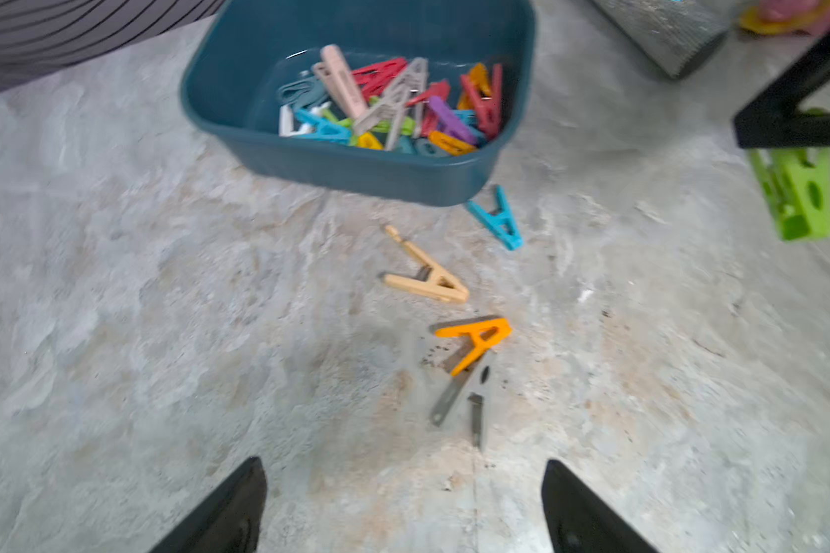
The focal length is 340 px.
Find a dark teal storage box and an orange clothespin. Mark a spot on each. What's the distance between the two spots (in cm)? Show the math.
Dark teal storage box: pixel (457, 20), depth ≈ 27.9 cm
Orange clothespin: pixel (486, 333), depth ≈ 22.4 cm
Offset in the image plane ≈ 23.6 cm
Depth offset = 27.9 - 22.4 = 5.5 cm
Straight-line distance = √(offset in the image plane² + depth offset²) = √(23.6² + 5.5²) = 24.2 cm
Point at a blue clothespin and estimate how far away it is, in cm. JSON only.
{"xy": [500, 221], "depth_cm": 24.5}
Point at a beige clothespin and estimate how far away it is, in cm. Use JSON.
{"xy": [440, 286], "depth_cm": 23.6}
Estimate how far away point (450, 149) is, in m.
0.26
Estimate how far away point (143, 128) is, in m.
0.32
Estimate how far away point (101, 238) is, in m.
0.28
